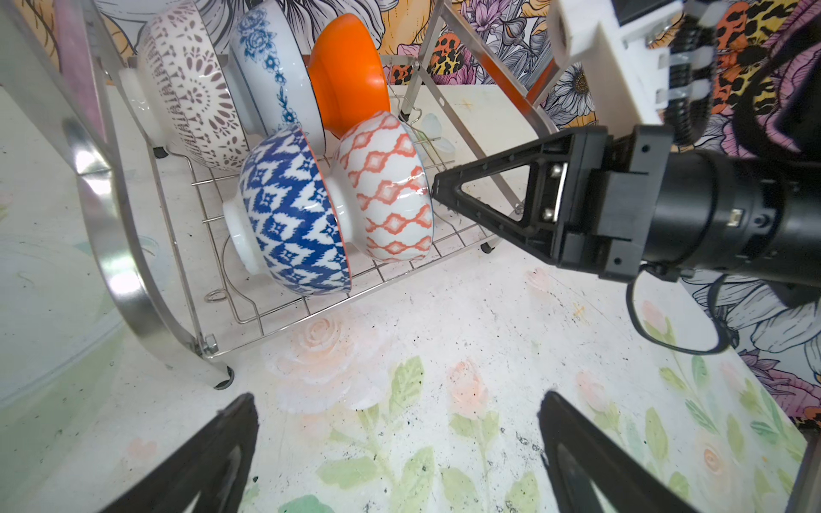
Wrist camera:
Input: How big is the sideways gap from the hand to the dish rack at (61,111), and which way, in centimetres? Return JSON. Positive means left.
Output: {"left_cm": 12.3}
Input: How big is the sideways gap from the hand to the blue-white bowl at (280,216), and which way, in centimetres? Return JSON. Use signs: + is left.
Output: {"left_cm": 6.2}
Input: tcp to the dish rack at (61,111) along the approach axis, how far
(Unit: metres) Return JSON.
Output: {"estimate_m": 0.056}
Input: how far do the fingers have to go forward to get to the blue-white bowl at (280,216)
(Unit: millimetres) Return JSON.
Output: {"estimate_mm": 85}
